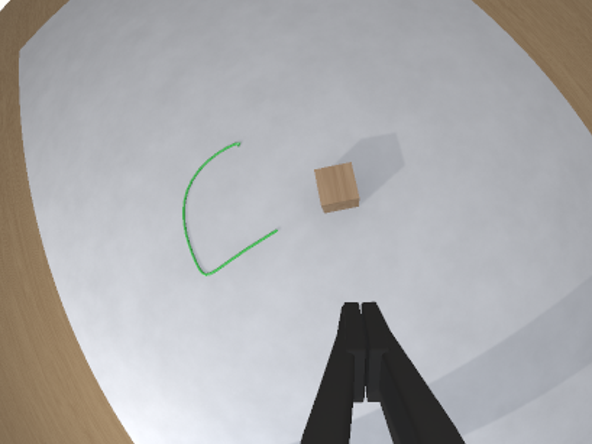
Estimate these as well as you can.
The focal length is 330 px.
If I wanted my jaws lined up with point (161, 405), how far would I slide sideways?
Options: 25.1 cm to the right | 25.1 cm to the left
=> 25.1 cm to the left
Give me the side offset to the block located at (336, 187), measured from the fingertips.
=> 0.8 cm to the left.
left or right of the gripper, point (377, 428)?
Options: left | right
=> right
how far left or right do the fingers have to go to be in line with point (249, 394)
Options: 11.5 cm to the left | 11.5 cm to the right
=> 11.5 cm to the left
